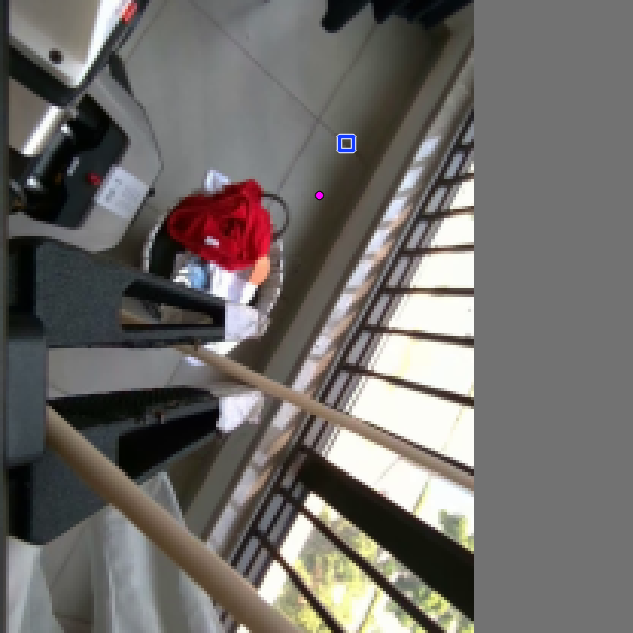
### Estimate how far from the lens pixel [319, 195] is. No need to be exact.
1496 mm

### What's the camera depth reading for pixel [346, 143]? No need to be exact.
1528 mm

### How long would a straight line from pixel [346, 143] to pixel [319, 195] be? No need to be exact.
218 mm

